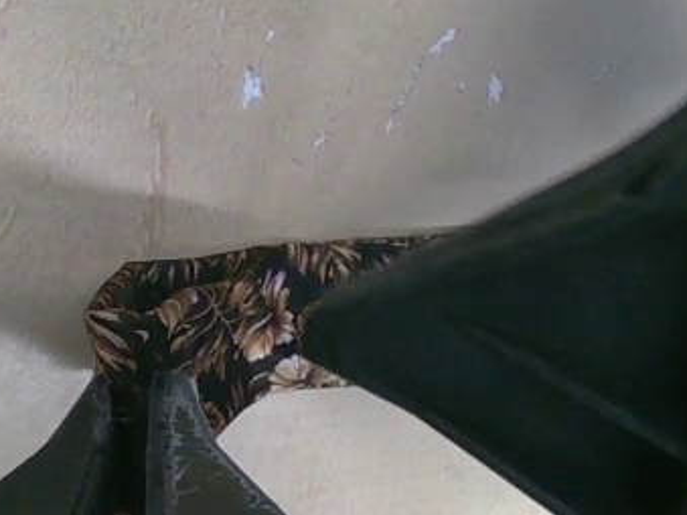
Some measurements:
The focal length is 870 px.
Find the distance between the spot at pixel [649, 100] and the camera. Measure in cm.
About 26.7 centimetres.

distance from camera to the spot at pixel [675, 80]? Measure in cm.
About 27.1 centimetres.

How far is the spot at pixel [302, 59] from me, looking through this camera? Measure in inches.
About 8.0 inches.

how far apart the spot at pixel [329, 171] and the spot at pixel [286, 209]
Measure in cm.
About 1.4 centimetres.

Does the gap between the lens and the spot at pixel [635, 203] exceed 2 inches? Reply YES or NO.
YES.

